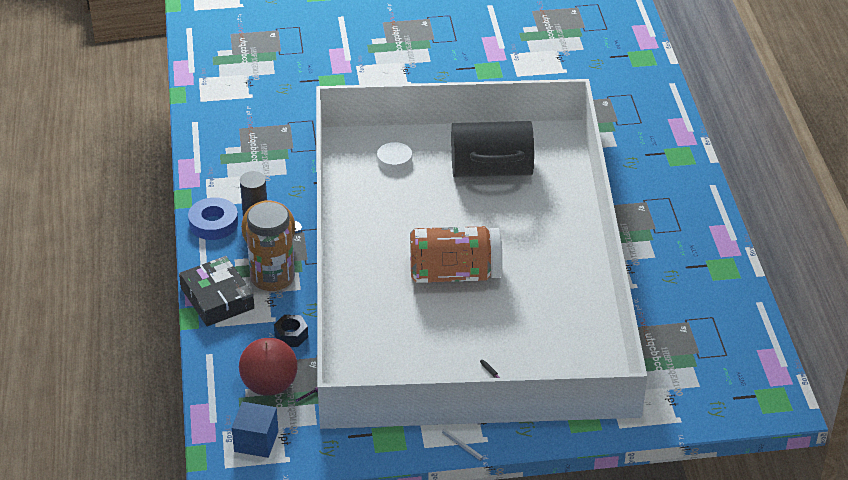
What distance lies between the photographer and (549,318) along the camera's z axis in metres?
2.297

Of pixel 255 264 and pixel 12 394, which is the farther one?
pixel 12 394

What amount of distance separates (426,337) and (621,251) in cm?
27.9

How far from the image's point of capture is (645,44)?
9.049 feet

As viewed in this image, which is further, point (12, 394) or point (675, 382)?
point (12, 394)

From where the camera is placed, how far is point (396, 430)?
2.155 meters

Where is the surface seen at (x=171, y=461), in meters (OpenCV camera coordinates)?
(-0.424, 0.372, 2.931)

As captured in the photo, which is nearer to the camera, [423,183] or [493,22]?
[423,183]

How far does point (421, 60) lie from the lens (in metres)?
2.725

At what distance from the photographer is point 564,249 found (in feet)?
7.865

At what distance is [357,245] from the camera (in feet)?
7.881

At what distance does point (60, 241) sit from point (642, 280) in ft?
4.575

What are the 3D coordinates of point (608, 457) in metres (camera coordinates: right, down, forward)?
(0.226, 0.266, 2.135)

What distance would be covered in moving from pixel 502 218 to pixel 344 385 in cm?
44.4

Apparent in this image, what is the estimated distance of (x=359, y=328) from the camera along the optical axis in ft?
7.489

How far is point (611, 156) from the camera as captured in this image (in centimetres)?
255.1

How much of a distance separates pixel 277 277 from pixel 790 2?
2.005 metres
